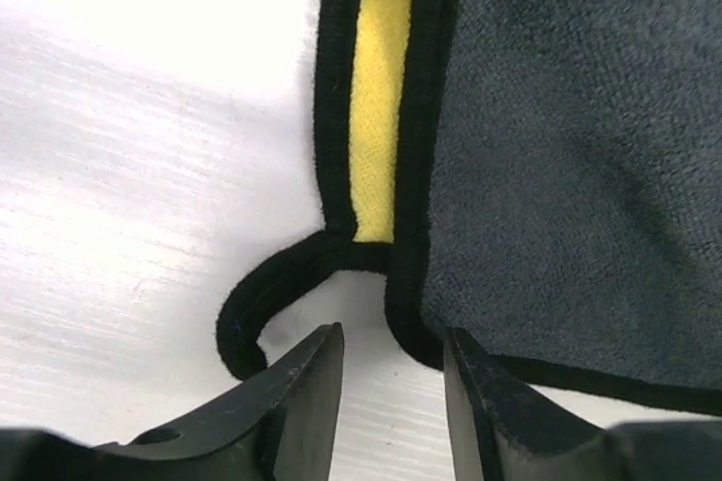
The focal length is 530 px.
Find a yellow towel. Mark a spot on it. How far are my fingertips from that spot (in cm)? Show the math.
Where the fingertips would meet: at (391, 337), depth ≈ 14.9 cm
Yellow towel: at (379, 100), depth ≈ 13.5 cm
Forward = object depth − fingertip depth = 13.5 − 14.9 = -1.4 cm
Right of the fingertips ≈ -0.3 cm
Down from the fingertips ≈ -6.3 cm
Total distance = √(forward² + right² + down²) = √((-1.4)² + (-0.3)² + (-6.3)²) = 6.5 cm
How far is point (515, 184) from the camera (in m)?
0.15
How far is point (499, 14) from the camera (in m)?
0.12
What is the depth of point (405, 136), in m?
0.14
